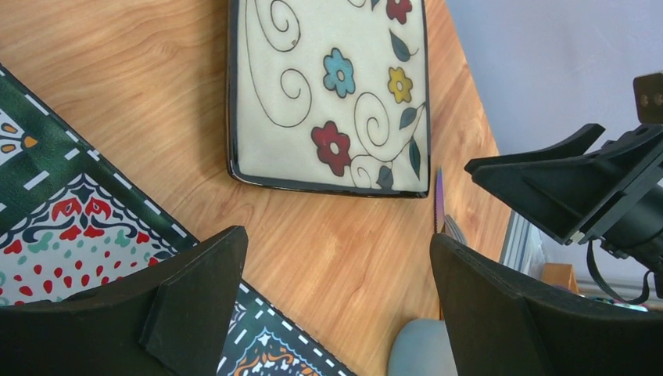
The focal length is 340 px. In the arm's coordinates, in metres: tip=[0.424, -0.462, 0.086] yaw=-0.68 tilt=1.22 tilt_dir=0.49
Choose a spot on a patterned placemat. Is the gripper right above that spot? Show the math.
Patterned placemat: pixel (86, 230)
Spot straight below the gripper: (252, 235)
Error right in the image: about -0.081 m
Error up in the image: about -0.001 m
Image right, in the arm's axes = (cos(yaw), sin(yaw)) = (cos(-0.68), sin(-0.68)) = (0.778, -0.629)
Image up, in the arm's axes = (-sin(yaw), cos(yaw)) = (0.629, 0.778)
Move = error right * image right + error up * image up = -0.081 * (0.778, -0.629) + (-0.001) * (0.629, 0.778) = (-0.064, 0.050) m
New position = tip + move = (0.424, -0.462) + (-0.064, 0.050) = (0.360, -0.412) m
Length of the move = sqrt((-0.064)^2 + 0.050^2) = 0.081 m
Lined up (within 0.02 m)? 0.081 >= 0.02, so no
